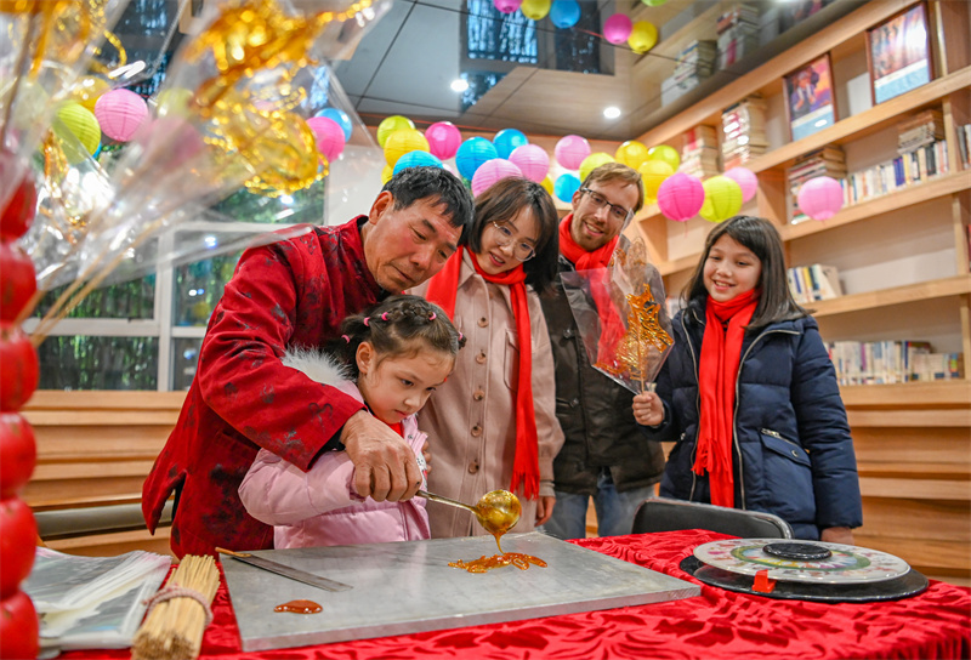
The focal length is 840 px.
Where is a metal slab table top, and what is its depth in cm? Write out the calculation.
Pixel: (431, 590)
Edges: (231, 597), (697, 586)
Apparent span = √((697 - 231)² + (597 - 586)²) = 466 px
Physical span ≈ 61.8 cm
Depth = focal length · physical span / apparent span = 840 · 61.8 / 466 = 111.4 cm
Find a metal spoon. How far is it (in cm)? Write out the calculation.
Pixel: (488, 510)
Edges: (418, 494), (518, 516)
Apparent span = √((518 - 418)² + (516 - 494)²) = 102 px
Physical span ≈ 17.0 cm
Depth = focal length · physical span / apparent span = 840 · 17.0 / 102 = 140.0 cm
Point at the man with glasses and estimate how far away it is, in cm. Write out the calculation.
Pixel: (585, 388)
Edges: (596, 170), (600, 534)
Apparent span = √((600 - 596)² + (534 - 170)²) = 364 px
Physical span ≈ 100.6 cm
Depth = focal length · physical span / apparent span = 840 · 100.6 / 364 = 232.2 cm
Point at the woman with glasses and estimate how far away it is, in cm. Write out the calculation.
Pixel: (497, 363)
Edges: (482, 533), (511, 178)
Apparent span = √((511 - 482)² + (533 - 178)²) = 356 px
Physical span ≈ 87.6 cm
Depth = focal length · physical span / apparent span = 840 · 87.6 / 356 = 206.7 cm
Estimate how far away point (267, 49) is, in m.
0.94
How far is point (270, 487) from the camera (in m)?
1.38
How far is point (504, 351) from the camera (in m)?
2.09
